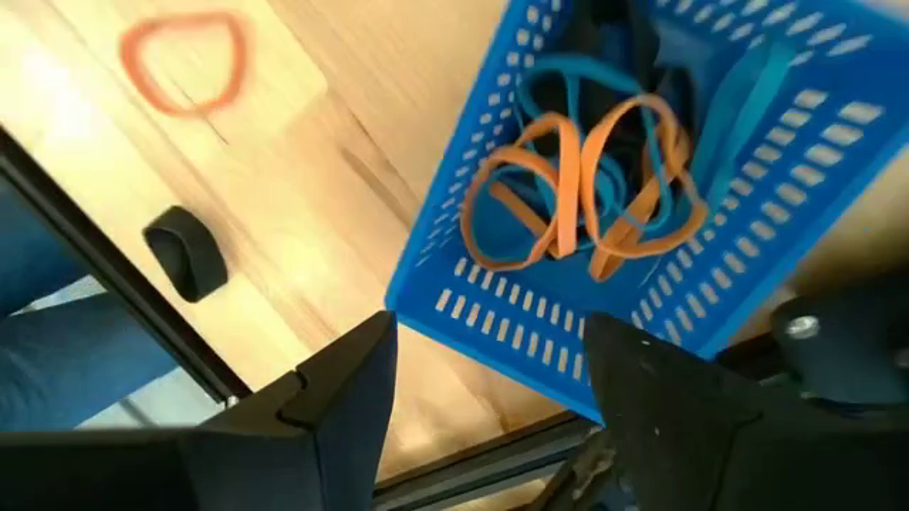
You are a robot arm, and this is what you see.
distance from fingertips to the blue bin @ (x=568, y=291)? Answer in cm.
12.4
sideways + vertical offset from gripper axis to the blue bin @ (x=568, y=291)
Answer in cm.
4.6 to the right and 4.0 down
